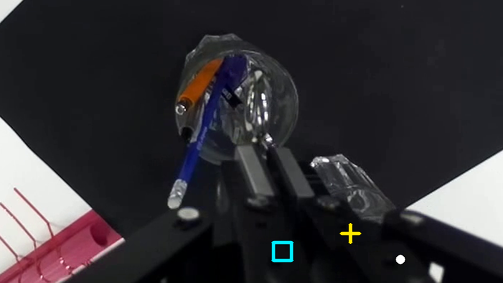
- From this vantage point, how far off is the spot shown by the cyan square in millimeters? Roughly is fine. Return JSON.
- {"answer_mm": 106}
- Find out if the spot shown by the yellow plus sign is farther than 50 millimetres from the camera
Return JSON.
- {"answer": true}
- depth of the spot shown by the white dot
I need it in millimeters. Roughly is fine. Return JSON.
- {"answer_mm": 105}
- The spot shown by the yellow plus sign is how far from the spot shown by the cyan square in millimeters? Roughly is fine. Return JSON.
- {"answer_mm": 23}
